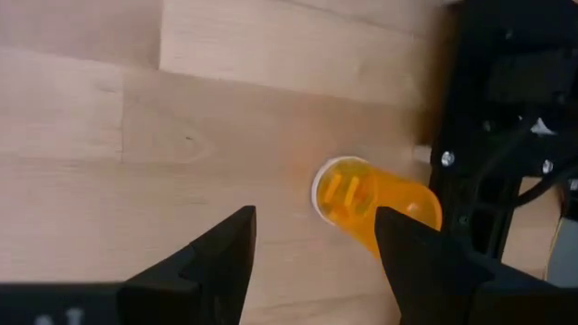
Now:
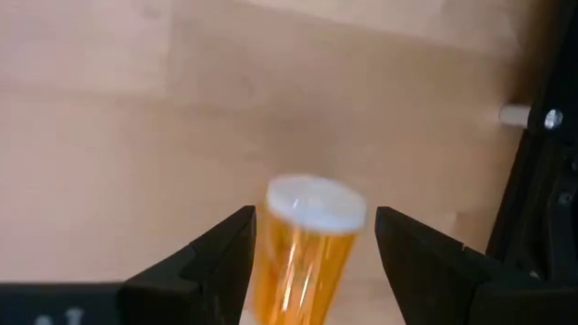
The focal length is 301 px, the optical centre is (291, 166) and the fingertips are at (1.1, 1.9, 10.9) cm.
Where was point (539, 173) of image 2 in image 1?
[443, 201]
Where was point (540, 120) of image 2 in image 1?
[438, 159]
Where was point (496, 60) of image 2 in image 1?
[404, 109]
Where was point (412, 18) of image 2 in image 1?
[334, 81]
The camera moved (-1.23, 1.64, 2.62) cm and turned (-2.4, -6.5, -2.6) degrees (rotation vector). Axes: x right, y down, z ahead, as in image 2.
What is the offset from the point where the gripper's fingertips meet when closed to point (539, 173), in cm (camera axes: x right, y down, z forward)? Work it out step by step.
In image 1: (443, 201)
Lens distortion: small
Corrected for the turn = (443, 201) rotated by (2.4, 6.5, 2.6) degrees = (486, 198)
Disparity in x = 486 - 539 = -53 px
Pixels from centre = 486 - 291 = 195 px
Depth = (focal length * move right - pixels from centre * move ahead) / disparity = (301 * (-1.23) - 195 * 2.62) / (-53) = (-370.23 - 510.9) / (-53) = -881.13 / (-53) = 16.6 cm
Right of the camera ~ 13.9 cm
Down from the camera ~ 0.4 cm
Offset = (right, down, depth) - fingertips = (13.9, 0.4, 16.6) - (1.1, 1.9, 10.9) = (12.8, -1.5, 5.7) cm
Would closing now pinch that exact spot? no
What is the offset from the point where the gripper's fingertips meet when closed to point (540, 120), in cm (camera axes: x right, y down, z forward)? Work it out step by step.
In image 1: (438, 159)
Lens distortion: small
Corrected for the turn = (438, 159) rotated by (2.4, 6.5, 2.6) degrees = (484, 153)
Disparity in x = 484 - 540 = -56 px
Pixels from centre = 484 - 291 = 193 px
Depth = (focal length * move right - pixels from centre * move ahead) / disparity = (301 * (-1.23) - 193 * 2.62) / (-56) = (-370.23 - 505.66) / (-56) = -875.89 / (-56) = 15.6 cm
Right of the camera ~ 13.1 cm
Down from the camera ~ -2.4 cm
Offset = (right, down, depth) - fingertips = (13.1, -2.4, 15.6) - (1.1, 1.9, 10.9) = (12.0, -4.3, 4.7) cm
Would closing now pinch that exact spot? no
